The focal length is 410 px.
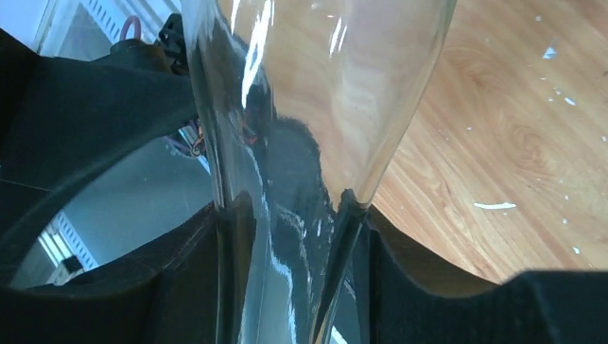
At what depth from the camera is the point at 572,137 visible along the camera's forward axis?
32.1cm

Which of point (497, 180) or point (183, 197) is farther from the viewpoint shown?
point (183, 197)

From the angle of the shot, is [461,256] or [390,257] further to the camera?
[461,256]

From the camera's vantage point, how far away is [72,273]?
2.436 ft

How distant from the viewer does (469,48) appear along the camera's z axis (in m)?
0.342

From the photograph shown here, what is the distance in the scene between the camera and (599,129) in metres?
0.311

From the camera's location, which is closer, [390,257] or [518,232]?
[390,257]

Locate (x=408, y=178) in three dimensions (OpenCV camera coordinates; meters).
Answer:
(0.102, 0.006, 0.400)

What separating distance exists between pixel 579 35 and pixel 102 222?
0.694 metres

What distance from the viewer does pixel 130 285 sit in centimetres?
6.6

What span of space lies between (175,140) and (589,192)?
46.5 centimetres

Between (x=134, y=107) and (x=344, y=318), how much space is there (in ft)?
1.267

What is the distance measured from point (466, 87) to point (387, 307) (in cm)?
31.5

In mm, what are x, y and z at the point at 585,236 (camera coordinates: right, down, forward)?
(234, 53, 335)

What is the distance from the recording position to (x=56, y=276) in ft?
2.532

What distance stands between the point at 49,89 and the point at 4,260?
0.232ft

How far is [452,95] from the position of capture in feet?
1.178

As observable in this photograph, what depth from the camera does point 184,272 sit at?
0.087m

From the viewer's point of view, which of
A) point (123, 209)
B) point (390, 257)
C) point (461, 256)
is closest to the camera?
point (390, 257)

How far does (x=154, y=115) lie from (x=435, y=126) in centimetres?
28.2

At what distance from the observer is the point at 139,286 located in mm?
65

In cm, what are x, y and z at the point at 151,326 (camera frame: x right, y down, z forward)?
(-2.6, 2.6, 7.0)

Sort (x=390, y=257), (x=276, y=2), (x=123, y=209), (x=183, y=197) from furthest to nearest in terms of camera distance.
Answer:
(x=123, y=209)
(x=183, y=197)
(x=276, y=2)
(x=390, y=257)
